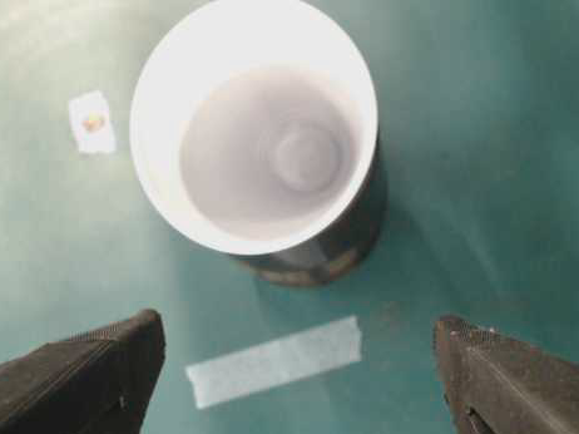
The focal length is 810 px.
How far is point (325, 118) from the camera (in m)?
0.312
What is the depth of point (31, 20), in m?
0.386
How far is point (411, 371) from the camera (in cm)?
31.4
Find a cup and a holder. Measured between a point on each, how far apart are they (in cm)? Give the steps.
Cup: pixel (253, 127), depth ~ 31.3 cm
Holder: pixel (330, 252), depth ~ 28.3 cm
Difference across the image ~ 5.8 cm
Depth difference = 31.3 - 28.3 = 3.0 cm
Distance = sqrt(difference across the image**2 + depth difference**2) = sqrt(5.8**2 + 3.0**2) = 6.5 cm
